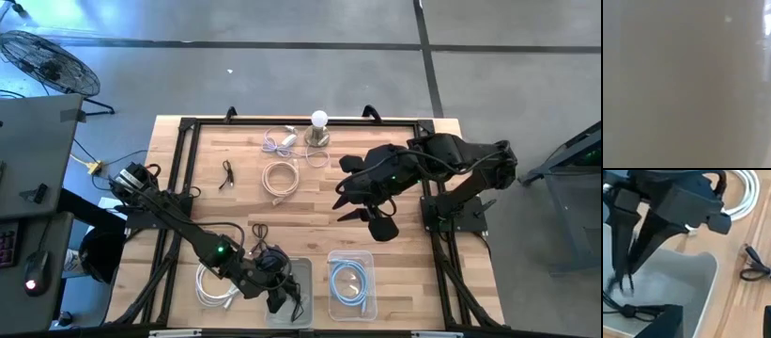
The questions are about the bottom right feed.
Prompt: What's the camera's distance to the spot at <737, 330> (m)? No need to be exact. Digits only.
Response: 0.50

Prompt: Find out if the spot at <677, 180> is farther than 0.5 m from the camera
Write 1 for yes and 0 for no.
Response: 0

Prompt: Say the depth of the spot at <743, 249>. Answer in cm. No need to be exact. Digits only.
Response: 56

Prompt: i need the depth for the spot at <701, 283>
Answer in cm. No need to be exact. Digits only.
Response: 52

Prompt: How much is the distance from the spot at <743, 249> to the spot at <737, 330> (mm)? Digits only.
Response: 135

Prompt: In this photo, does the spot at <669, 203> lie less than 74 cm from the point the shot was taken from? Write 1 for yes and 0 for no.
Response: 1

